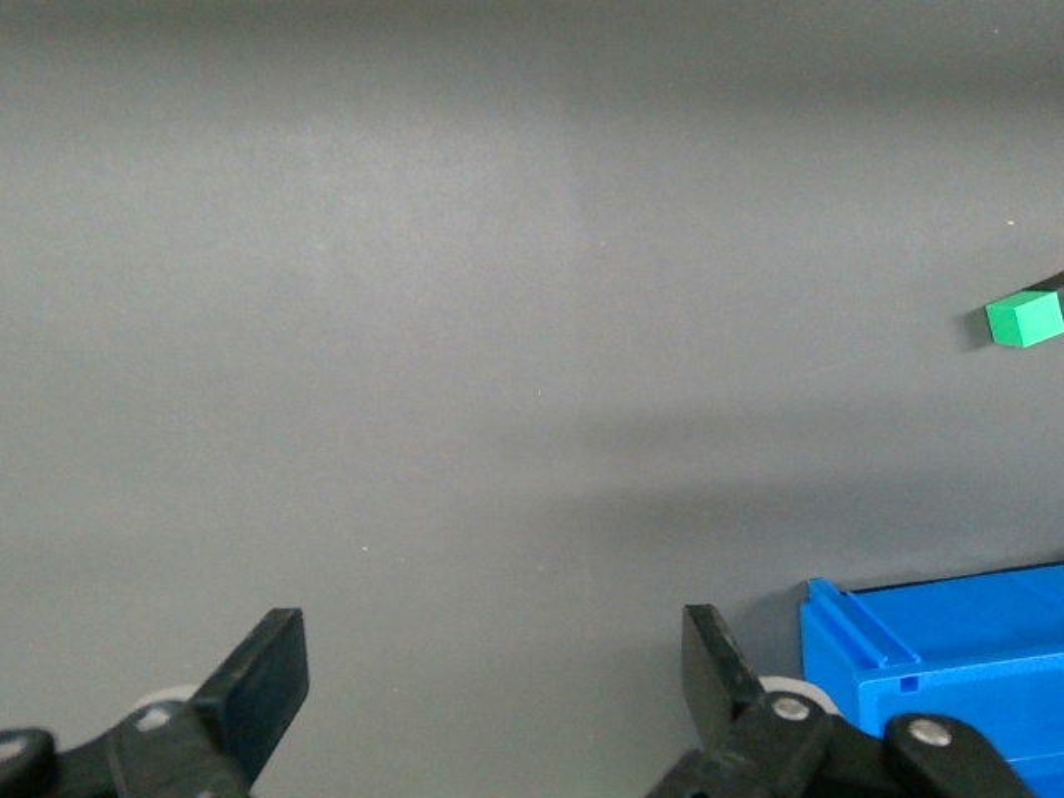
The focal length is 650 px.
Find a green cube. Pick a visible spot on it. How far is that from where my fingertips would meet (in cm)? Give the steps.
Where the fingertips would meet: pixel (496, 649), depth: about 16.4 cm
Green cube: pixel (1024, 320), depth: about 52.2 cm
Forward = object depth - fingertip depth = 52.2 - 16.4 = 35.8 cm
Right of the fingertips: about 40.9 cm
Down from the fingertips: about -13.3 cm
Straight-line distance = sqrt(forward^2 + right^2 + down^2) = sqrt(35.8^2 + 40.9^2 + (-13.3)^2) = 56.0 cm
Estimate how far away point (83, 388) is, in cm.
55.0
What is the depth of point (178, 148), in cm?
51.6
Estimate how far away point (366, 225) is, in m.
0.533
